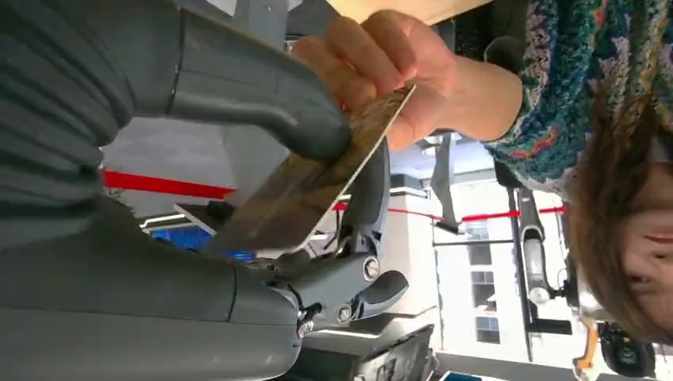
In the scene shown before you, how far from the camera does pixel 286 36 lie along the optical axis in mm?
1767

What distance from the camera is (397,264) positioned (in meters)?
5.478

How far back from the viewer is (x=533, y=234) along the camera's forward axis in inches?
66.66

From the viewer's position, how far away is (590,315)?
1.455 metres

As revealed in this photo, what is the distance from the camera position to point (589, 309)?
1450 mm

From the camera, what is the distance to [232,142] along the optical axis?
4.237 feet

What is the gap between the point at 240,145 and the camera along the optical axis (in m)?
1.270

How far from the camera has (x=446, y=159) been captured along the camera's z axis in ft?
11.359
